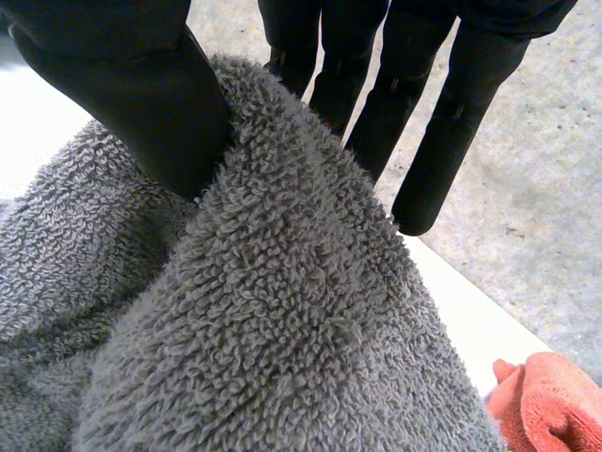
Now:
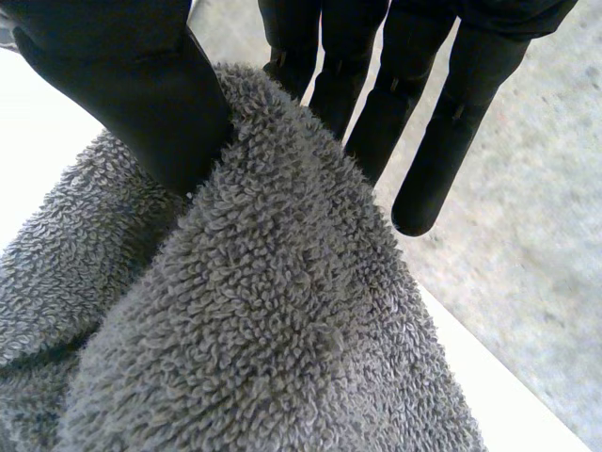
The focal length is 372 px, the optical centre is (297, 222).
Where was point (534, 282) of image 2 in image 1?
[496, 199]
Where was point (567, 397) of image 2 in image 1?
[529, 304]
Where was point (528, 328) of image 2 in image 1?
[491, 243]
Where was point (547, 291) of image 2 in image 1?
[508, 206]
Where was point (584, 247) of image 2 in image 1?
[540, 158]
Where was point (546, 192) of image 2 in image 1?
[502, 107]
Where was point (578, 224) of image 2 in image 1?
[535, 136]
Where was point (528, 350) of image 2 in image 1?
[492, 265]
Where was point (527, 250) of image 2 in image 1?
[487, 167]
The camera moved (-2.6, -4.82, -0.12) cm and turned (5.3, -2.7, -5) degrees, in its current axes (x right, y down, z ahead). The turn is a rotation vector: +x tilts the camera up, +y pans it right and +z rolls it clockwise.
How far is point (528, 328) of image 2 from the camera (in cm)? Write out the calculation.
In image 1: (491, 243)
Lens distortion: small
With the camera's turn undone = (491, 243) rotated by (-5.3, 2.7, 5) degrees = (512, 297)
Disparity in y = 297 - 328 = -31 px
Pixels from centre = 297 - 222 = 75 px
Depth = (focal length × move down - pixels from centre × move ahead) / disparity = (372 × (-4.82) - 75 × (-0.12)) / (-31) = (-1793.04 - (-9)) / (-31) = -1784.04 / (-31) = 57.5 cm
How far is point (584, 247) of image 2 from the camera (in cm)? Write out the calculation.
In image 1: (540, 158)
Lens distortion: small
With the camera's turn undone = (540, 158) rotated by (-5.3, 2.7, 5) degrees = (567, 214)
Disparity in y = 214 - 247 = -33 px
Pixels from centre = 214 - 222 = -8 px
Depth = (focal length × move down - pixels from centre × move ahead) / disparity = (372 × (-4.82) - (-8) × (-0.12)) / (-33) = (-1793.04 - 0.96) / (-33) = -1794 / (-33) = 54.4 cm
